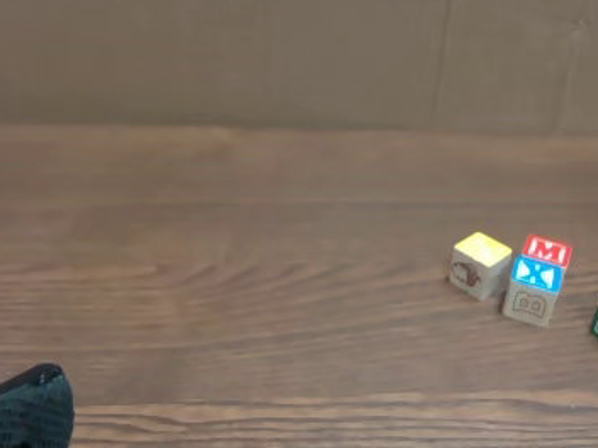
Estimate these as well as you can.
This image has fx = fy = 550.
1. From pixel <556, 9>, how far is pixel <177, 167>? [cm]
About 41.4 centimetres.
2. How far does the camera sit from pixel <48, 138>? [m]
0.574 metres.
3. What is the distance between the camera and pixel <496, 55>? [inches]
22.2 inches or so.
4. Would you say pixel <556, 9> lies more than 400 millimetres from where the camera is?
yes
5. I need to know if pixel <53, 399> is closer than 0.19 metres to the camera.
yes
